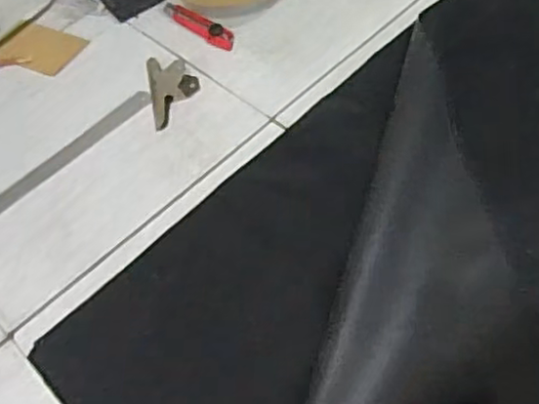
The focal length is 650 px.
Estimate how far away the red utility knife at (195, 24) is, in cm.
99.9
